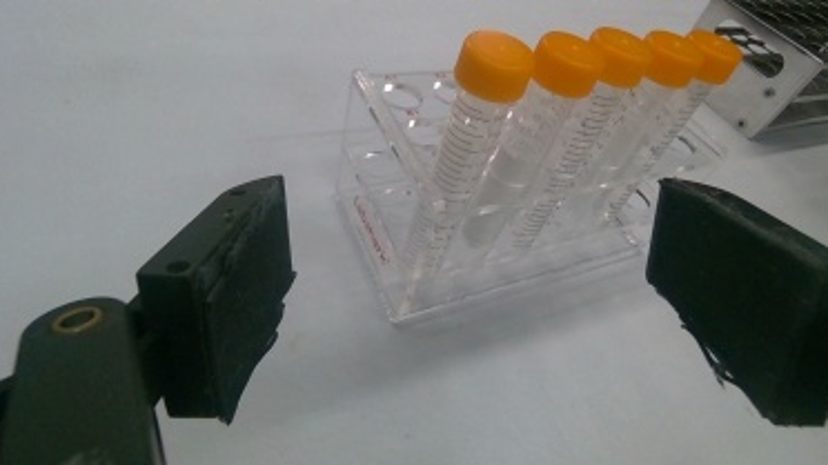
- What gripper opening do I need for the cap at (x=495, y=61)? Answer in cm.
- 2.0 cm
